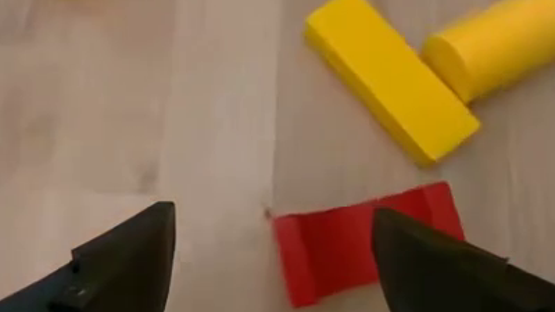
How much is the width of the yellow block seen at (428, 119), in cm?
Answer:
about 2.6 cm
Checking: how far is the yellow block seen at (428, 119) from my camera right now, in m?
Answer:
about 0.170 m
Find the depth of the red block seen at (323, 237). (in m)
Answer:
about 0.167 m
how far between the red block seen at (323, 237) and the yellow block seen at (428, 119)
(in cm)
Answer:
about 5.9 cm
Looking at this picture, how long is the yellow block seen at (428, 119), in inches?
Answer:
about 3.0 in
